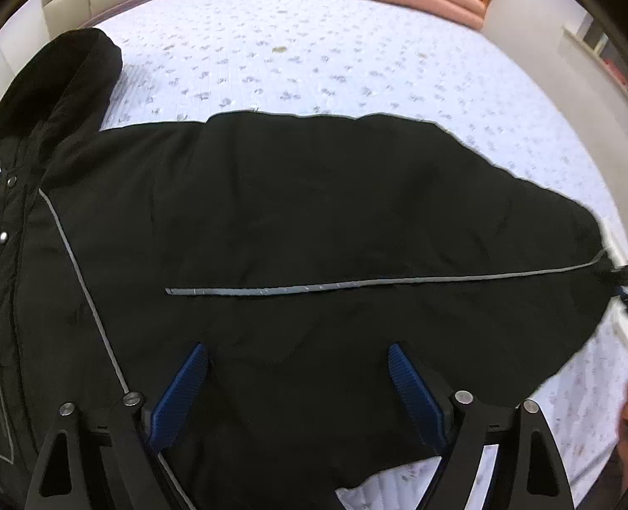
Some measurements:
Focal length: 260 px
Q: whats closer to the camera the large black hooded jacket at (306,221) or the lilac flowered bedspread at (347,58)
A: the large black hooded jacket
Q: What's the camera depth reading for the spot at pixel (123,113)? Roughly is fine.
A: 19 cm
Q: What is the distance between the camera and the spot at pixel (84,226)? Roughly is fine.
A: 12 cm
